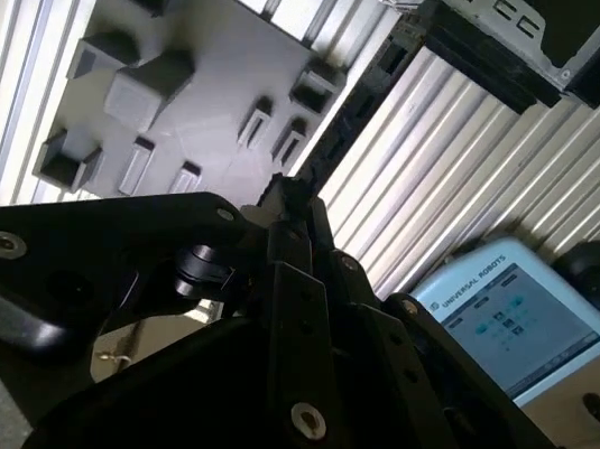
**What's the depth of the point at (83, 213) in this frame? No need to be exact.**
8cm

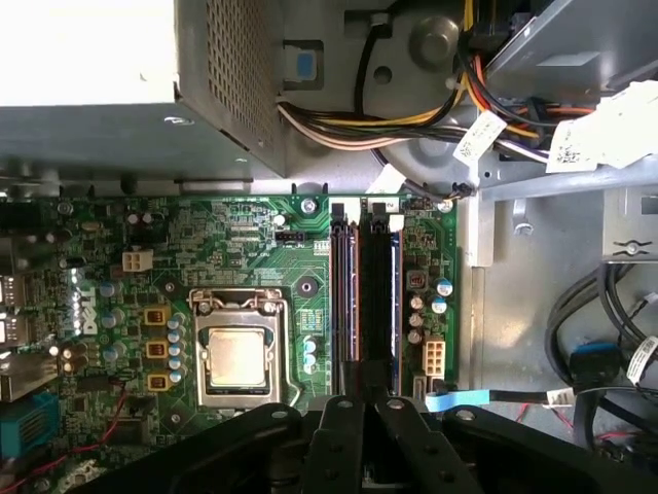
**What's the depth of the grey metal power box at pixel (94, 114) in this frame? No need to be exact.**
8cm

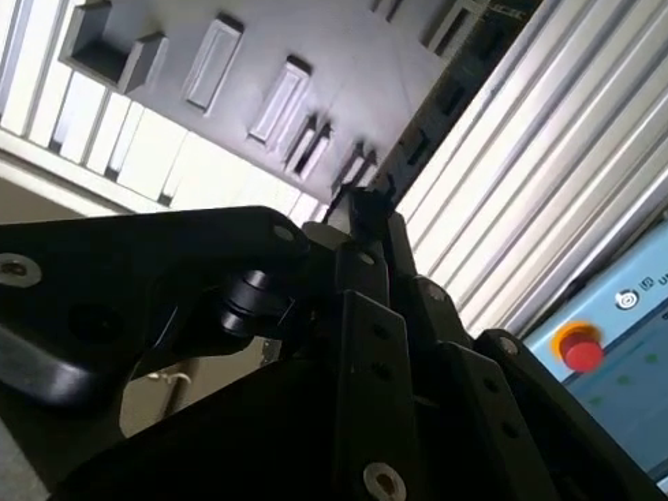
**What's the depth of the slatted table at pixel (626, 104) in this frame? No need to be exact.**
35cm

